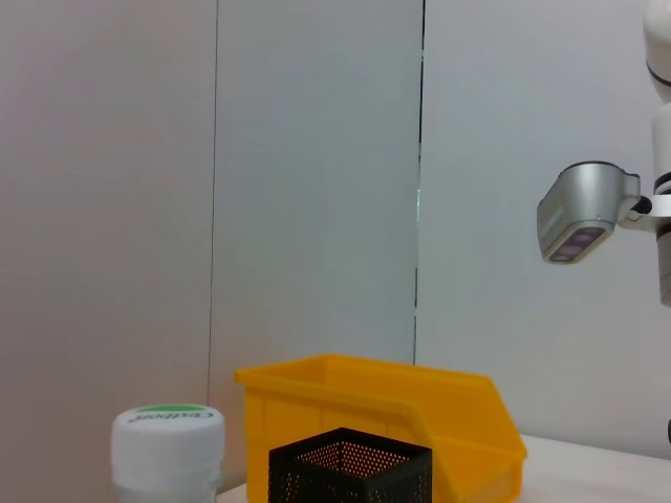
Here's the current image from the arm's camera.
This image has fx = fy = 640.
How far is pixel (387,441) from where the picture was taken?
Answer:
16.2 in
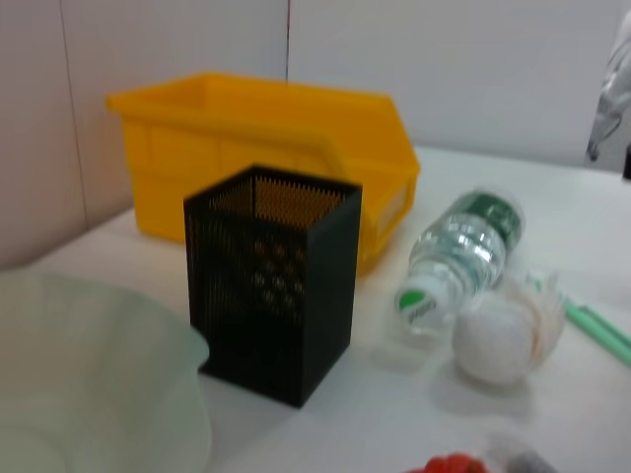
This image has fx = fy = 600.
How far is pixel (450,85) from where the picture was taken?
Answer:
30.3 in
